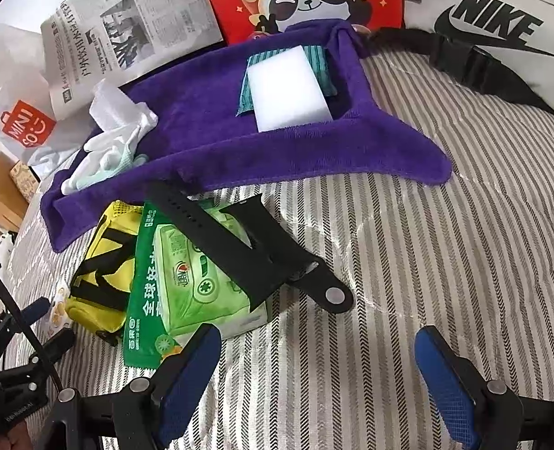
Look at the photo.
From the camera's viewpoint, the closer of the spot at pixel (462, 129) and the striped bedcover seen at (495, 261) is the striped bedcover seen at (495, 261).
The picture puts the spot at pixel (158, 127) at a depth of 29.9 cm.
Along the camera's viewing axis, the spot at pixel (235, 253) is 15.1 cm out.
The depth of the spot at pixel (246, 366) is 14.0 cm.
